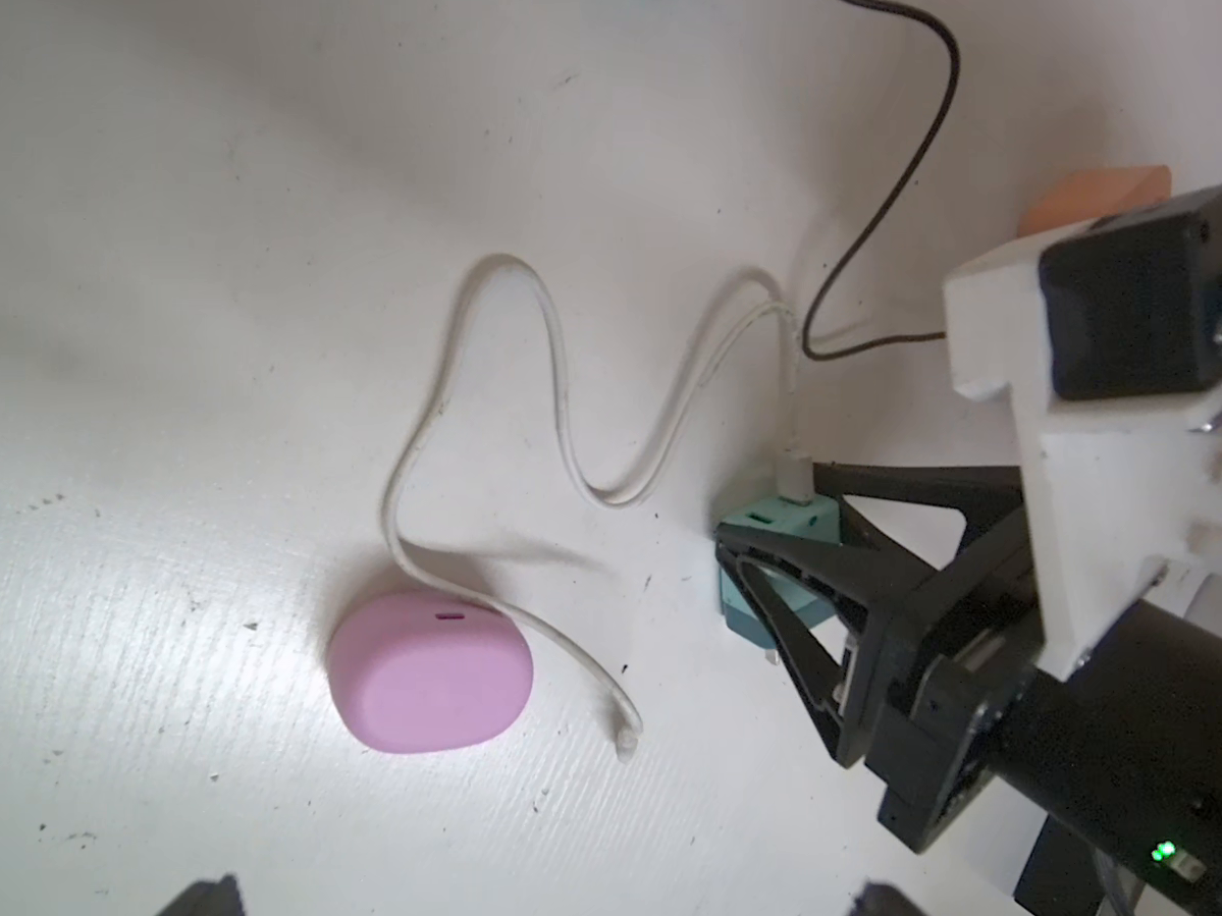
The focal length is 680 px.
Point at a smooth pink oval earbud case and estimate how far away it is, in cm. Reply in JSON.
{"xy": [428, 659], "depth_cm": 18.8}
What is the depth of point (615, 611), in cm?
24.5
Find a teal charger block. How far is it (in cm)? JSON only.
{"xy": [782, 512], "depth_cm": 25.4}
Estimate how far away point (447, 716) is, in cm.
19.8
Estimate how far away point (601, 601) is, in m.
0.241
